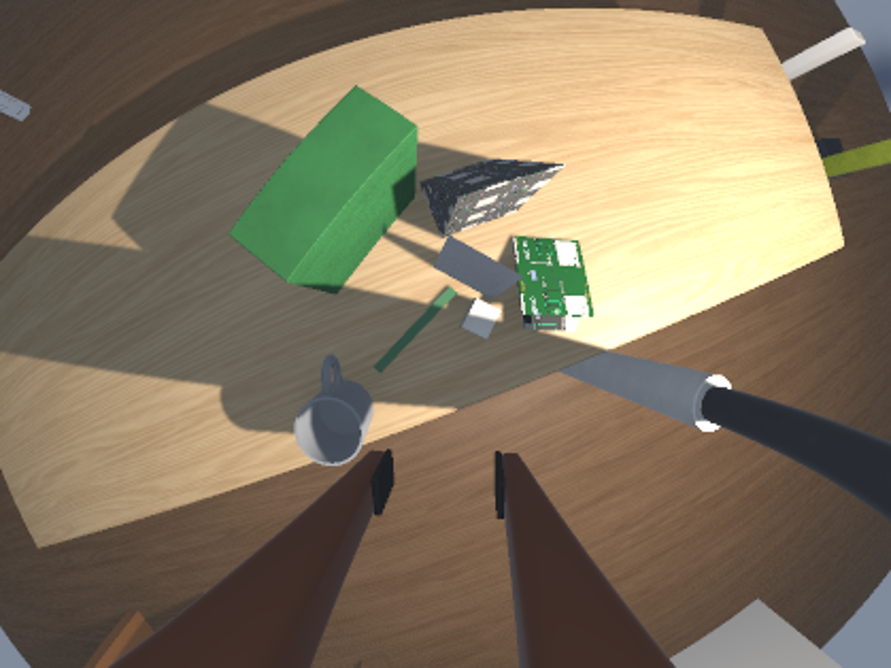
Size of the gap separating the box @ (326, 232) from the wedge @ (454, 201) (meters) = 0.012
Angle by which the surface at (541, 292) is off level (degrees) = 25
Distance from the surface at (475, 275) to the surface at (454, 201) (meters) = 0.125
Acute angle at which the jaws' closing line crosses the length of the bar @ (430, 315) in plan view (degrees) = 46
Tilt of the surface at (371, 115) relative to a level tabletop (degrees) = 0
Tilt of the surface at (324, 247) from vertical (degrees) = 1
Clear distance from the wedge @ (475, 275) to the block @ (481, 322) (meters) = 0.010
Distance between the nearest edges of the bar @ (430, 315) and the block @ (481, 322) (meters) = 0.020
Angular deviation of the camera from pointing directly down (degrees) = 5
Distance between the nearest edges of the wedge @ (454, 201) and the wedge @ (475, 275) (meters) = 0.017
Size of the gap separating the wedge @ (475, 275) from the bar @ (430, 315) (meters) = 0.010
